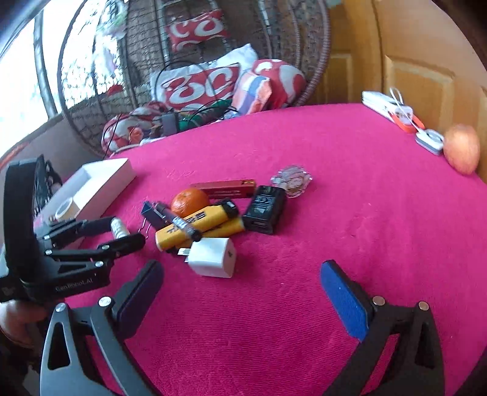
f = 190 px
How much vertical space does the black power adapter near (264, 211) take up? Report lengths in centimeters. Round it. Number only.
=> 2
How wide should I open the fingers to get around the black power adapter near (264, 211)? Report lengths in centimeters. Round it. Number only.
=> 3
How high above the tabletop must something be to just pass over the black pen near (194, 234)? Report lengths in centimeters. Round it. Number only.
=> 5
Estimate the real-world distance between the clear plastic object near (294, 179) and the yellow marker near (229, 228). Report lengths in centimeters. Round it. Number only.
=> 8
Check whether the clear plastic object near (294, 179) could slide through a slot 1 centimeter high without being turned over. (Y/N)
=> N
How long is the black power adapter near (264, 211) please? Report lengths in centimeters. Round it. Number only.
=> 5
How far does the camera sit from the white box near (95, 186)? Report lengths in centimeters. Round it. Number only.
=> 34
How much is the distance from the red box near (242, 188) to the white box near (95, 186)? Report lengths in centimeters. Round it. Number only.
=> 37
